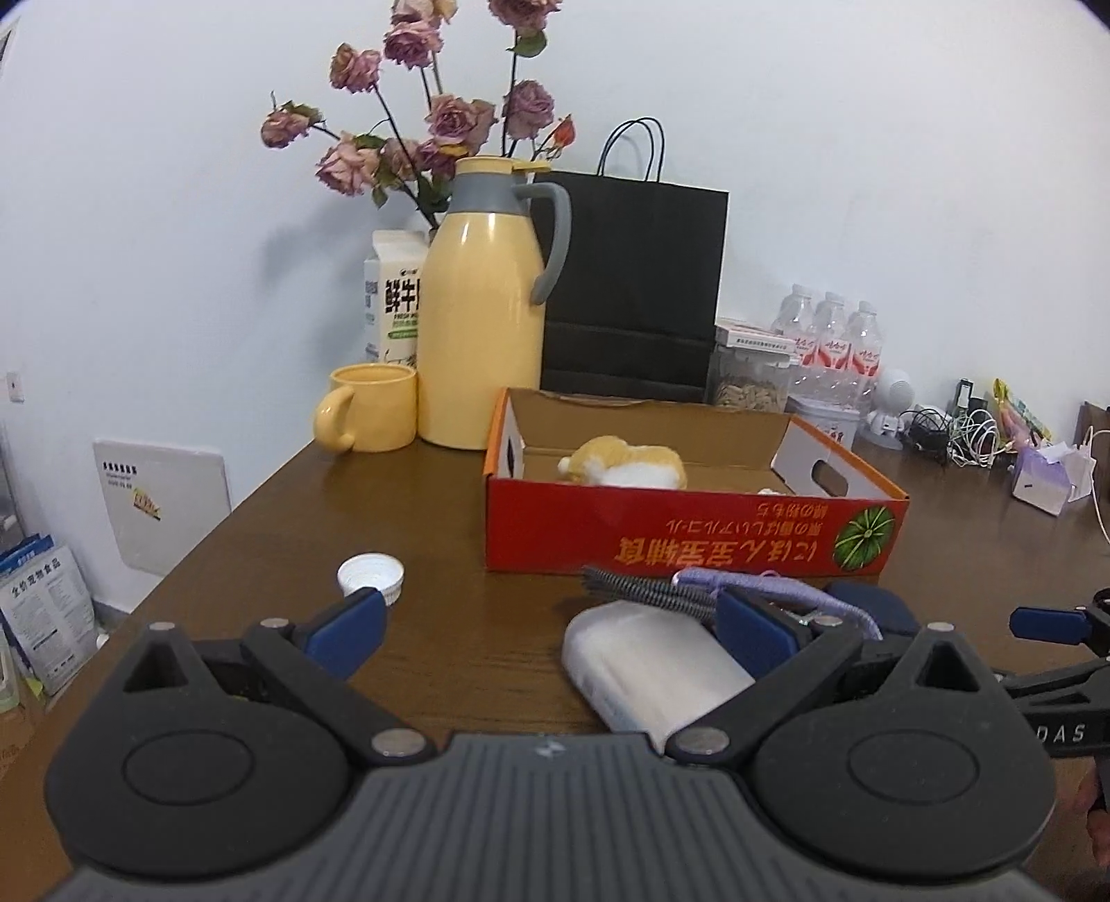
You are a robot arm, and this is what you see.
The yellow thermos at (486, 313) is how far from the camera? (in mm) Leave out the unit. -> 496
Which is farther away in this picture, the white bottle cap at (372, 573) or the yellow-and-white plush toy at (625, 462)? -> yellow-and-white plush toy
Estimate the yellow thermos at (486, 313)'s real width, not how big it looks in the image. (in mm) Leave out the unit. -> 134
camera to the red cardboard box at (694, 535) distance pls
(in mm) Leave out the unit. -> 334
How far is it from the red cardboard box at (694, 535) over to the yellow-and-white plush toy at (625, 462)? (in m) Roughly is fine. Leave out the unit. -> 0.09
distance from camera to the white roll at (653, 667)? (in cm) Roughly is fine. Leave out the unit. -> 22
